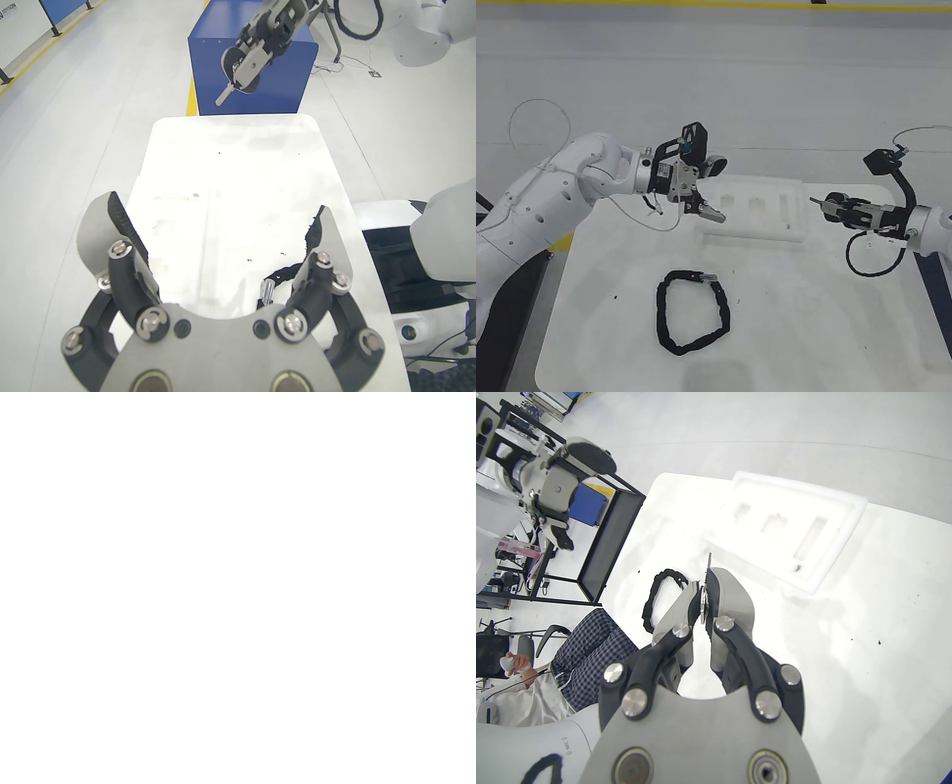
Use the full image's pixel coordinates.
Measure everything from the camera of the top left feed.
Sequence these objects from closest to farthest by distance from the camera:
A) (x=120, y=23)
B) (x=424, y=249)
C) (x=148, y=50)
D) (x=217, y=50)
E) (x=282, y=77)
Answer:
1. (x=424, y=249)
2. (x=217, y=50)
3. (x=282, y=77)
4. (x=148, y=50)
5. (x=120, y=23)

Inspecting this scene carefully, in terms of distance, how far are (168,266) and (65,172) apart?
1457 mm

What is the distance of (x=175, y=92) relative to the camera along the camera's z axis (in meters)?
1.754

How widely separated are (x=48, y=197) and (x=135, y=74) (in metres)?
1.569

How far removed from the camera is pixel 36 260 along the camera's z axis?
0.918 metres

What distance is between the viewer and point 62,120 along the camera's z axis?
152.6 cm

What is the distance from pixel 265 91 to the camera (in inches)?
26.65

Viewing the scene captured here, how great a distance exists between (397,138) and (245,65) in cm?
197.1

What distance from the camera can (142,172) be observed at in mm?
541

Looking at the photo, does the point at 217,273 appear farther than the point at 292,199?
No

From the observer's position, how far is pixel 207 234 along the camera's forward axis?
45.3cm

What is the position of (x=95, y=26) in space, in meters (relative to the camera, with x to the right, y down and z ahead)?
(-2.369, -2.863, 2.708)

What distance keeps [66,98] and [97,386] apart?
2619 millimetres

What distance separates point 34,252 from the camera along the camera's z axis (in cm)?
94.2

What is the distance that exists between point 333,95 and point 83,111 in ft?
7.968

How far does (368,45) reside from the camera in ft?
8.263

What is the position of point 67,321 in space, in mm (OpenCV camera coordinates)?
(-839, 623, 783)

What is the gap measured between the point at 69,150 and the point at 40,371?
1442 mm

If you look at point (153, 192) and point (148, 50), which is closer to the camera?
point (153, 192)

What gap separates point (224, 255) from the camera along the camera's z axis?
43.0cm

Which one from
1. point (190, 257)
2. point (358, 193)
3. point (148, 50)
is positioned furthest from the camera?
point (148, 50)

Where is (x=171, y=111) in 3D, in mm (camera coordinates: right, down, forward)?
(-598, -754, 1613)

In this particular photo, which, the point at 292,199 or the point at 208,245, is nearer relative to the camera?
the point at 208,245
